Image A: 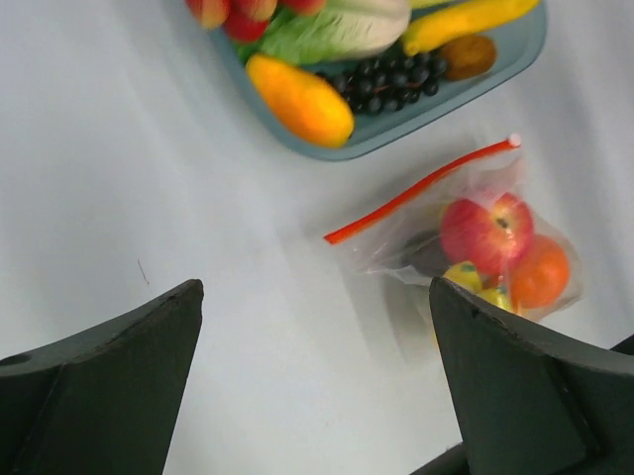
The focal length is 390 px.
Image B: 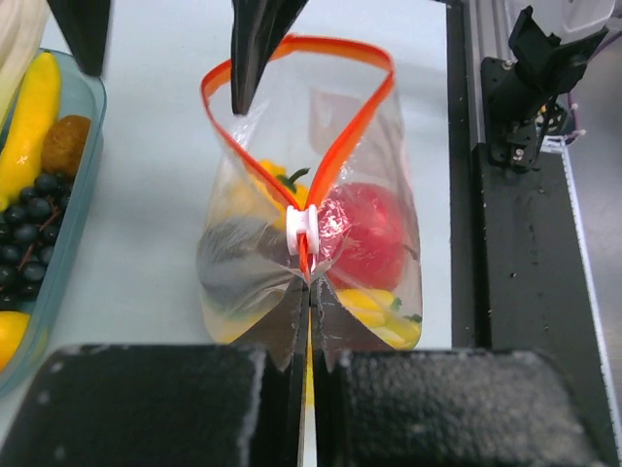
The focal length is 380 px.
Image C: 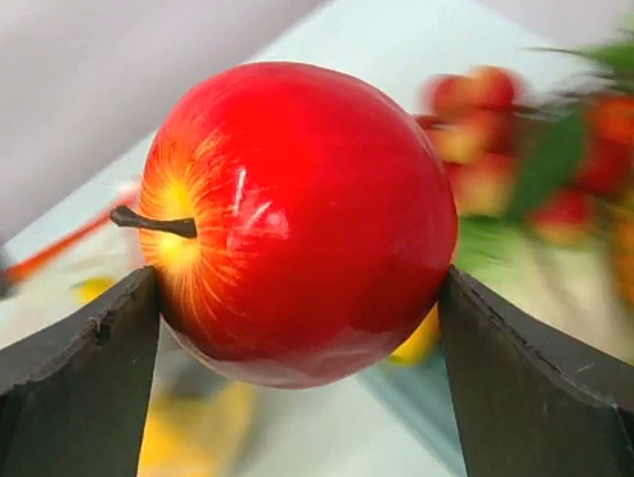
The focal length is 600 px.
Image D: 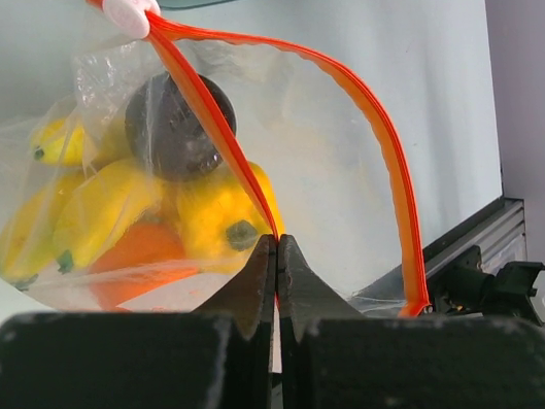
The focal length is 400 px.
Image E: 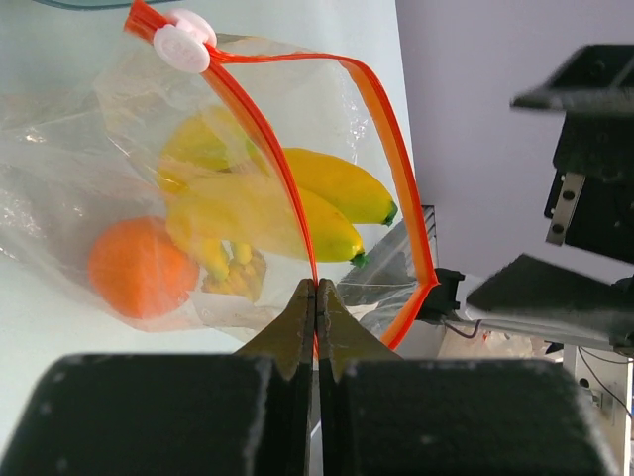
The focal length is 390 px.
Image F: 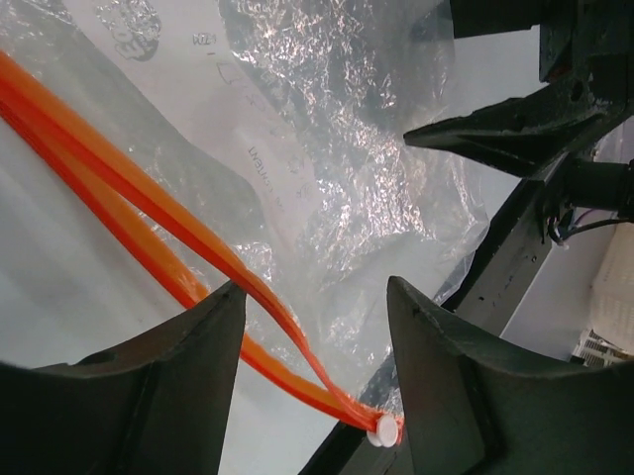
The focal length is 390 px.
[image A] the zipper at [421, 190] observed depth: 15.8in
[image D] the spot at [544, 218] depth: 32.1in
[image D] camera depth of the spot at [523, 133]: 30.9in
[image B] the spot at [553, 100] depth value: 18.8in
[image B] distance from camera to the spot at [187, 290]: 14.7in
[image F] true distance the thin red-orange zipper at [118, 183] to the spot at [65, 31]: 2.2in
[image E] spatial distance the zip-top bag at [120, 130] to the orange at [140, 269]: 4.2in
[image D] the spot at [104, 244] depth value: 9.2in
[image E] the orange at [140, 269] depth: 11.2in
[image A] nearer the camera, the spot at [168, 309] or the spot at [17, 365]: the spot at [17, 365]
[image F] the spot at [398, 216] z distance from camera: 11.4in
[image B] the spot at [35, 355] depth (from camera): 11.9in
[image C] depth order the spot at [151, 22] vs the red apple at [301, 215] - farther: the spot at [151, 22]
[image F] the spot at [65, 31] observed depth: 5.3in
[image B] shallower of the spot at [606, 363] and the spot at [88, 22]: the spot at [88, 22]
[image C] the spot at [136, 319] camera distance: 4.9in
